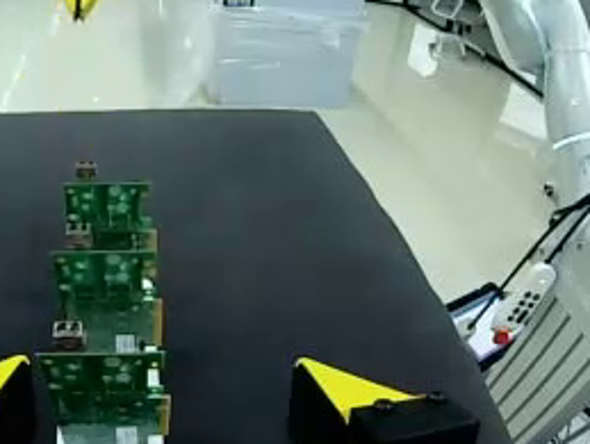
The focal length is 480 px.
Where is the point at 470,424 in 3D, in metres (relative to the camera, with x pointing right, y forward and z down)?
(0.034, 0.080, 0.037)

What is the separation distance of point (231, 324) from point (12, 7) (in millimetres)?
4536

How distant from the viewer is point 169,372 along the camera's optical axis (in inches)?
15.17

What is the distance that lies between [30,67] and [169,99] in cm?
104.9

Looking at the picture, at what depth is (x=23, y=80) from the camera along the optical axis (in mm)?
2448

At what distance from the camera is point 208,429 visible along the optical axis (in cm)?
35.2

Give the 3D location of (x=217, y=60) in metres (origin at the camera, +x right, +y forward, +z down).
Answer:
(-0.371, 2.302, -0.815)

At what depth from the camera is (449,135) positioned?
2888 mm

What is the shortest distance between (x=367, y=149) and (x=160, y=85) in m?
1.232

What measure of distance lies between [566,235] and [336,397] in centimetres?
68.3

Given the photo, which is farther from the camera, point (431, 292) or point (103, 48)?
point (103, 48)

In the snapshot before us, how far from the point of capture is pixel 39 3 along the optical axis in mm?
3770

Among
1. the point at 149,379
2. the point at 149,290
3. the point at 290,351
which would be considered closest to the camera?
the point at 149,379

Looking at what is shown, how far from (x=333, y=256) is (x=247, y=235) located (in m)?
0.102

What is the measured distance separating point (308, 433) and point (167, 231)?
1.490ft

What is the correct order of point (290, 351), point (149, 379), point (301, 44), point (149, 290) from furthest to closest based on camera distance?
point (301, 44), point (290, 351), point (149, 290), point (149, 379)

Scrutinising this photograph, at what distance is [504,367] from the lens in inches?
31.27

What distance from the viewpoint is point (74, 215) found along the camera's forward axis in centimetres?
32.9

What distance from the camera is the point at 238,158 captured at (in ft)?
2.238

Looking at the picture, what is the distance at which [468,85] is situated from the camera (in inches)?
149.04

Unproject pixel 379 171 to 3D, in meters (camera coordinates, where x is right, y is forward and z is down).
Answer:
(0.422, 2.347, -0.239)

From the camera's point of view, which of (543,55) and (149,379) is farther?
(543,55)

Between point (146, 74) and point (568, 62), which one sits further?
point (146, 74)
